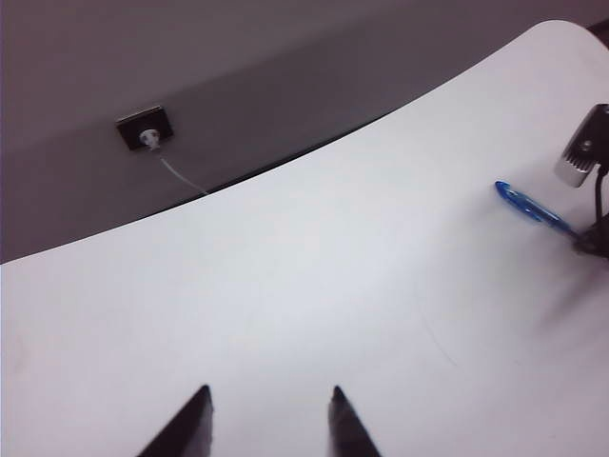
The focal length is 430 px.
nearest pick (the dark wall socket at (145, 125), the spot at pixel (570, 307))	The spot at pixel (570, 307).
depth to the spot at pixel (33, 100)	63.4 cm.
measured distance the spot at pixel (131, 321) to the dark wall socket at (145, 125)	51.3 cm.
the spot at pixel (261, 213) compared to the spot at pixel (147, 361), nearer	The spot at pixel (147, 361).
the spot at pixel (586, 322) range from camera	37.6 cm.
